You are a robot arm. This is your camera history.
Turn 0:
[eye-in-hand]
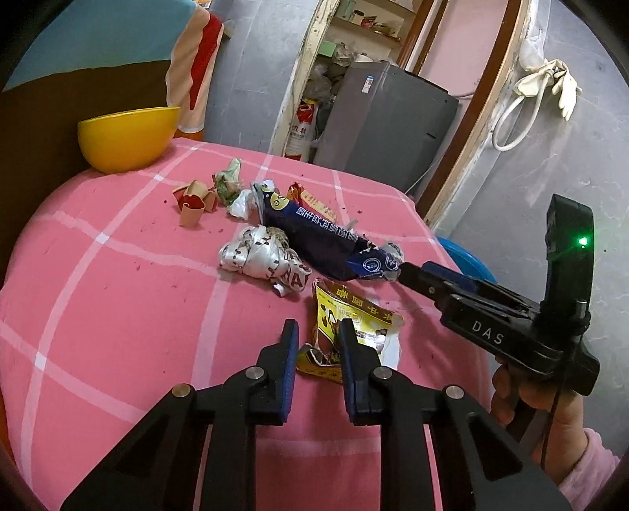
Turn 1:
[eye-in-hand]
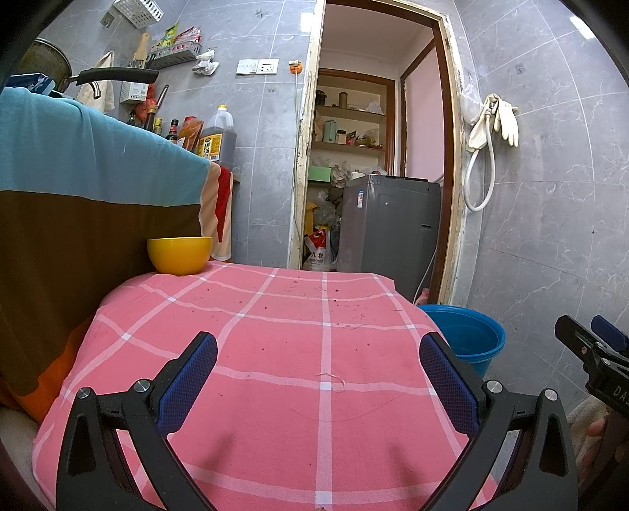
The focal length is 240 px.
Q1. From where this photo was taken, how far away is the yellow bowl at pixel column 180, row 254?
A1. 375 mm

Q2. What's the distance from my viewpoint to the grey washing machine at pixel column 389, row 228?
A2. 1307 mm

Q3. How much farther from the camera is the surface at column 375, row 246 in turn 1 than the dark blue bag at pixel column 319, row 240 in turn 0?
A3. 1154 mm

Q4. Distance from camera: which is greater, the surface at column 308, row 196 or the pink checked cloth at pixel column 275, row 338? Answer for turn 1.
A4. The surface at column 308, row 196

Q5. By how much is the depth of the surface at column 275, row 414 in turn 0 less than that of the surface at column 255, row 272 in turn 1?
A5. 424 mm

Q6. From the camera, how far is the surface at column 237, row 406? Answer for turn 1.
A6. 153 mm

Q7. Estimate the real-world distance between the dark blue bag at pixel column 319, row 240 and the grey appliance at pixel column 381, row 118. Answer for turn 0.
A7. 1095 mm

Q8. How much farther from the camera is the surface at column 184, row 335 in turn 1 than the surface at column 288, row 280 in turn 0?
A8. 74 mm

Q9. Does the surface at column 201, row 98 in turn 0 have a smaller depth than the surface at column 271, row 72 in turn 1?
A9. Yes

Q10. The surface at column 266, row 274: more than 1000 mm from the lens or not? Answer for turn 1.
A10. No

